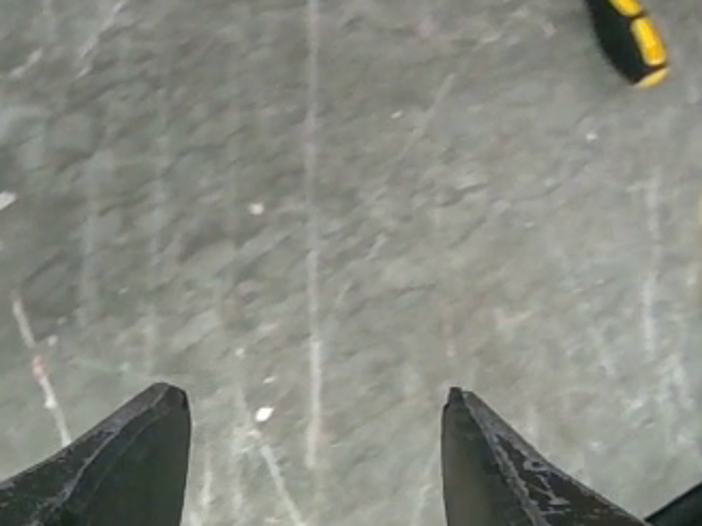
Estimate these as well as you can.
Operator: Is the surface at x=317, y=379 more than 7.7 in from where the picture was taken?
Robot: yes
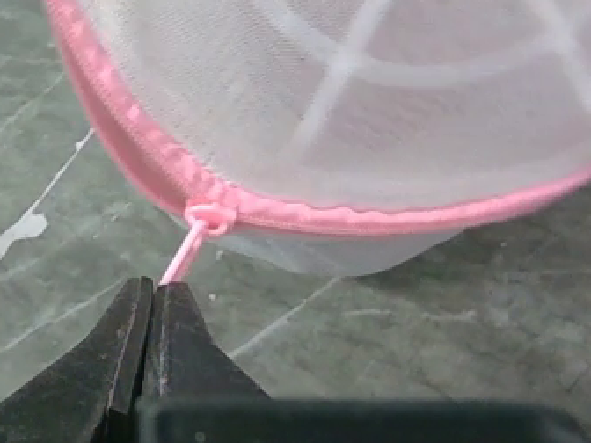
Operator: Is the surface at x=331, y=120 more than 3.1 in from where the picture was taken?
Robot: yes
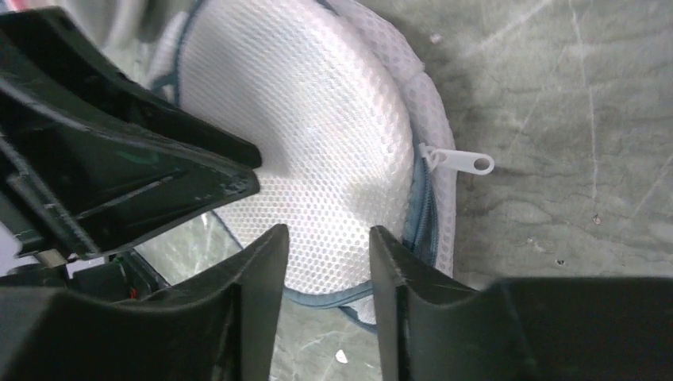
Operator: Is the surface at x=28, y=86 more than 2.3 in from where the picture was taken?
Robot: yes
